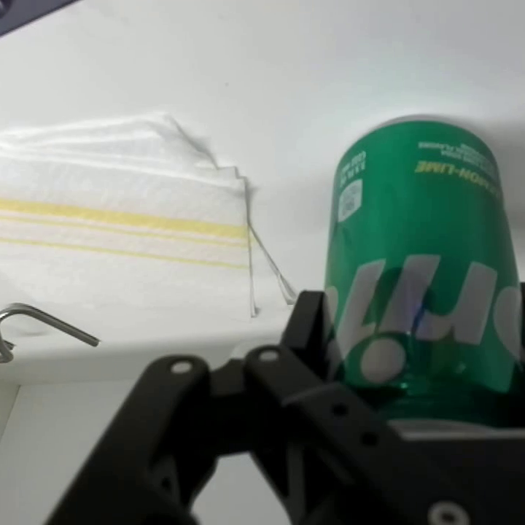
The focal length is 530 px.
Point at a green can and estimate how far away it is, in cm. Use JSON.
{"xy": [419, 211], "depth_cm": 14.8}
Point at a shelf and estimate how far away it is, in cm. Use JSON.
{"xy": [252, 65], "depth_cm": 15.9}
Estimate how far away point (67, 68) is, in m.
0.167
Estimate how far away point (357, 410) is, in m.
0.095
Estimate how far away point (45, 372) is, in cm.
49.5
